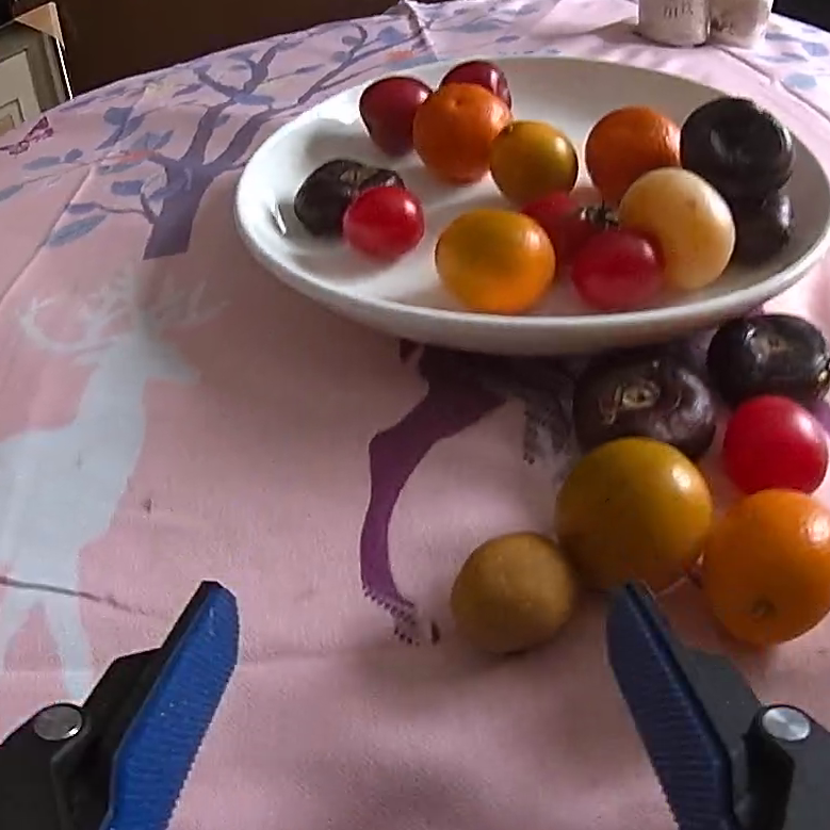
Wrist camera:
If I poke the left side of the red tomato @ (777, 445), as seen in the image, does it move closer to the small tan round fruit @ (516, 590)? no
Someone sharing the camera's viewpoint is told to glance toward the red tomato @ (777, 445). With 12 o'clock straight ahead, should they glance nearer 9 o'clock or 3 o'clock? 3 o'clock
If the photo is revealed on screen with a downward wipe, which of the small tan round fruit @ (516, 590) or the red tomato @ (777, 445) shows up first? the red tomato
